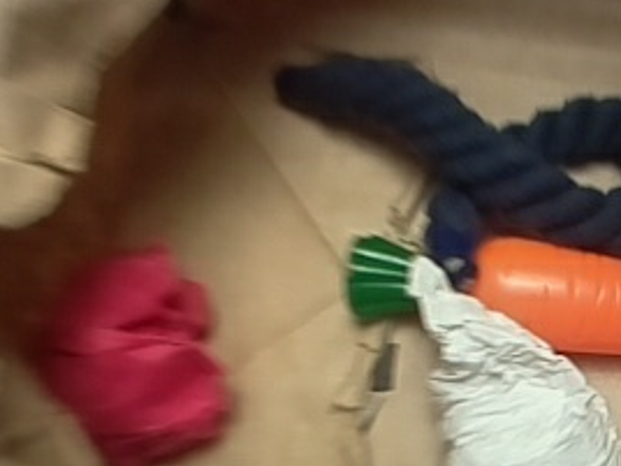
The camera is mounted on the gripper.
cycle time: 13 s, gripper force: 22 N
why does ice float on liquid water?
Ice is less dense than liquid water because its molecules are spaced further apart in the crystal.
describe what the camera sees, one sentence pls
A slightly blurry view of a brown papery or cardboard surface with a thick dark rope, a shiny orange object, a green ridged piece, a crumpled white sheet and a reddish bundle on it.
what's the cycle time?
13 s
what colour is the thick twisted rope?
dark navy blue
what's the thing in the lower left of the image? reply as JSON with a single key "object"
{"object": "crumpled pinkish-red bundle, looks like fabric"}
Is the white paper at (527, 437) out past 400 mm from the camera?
Nope
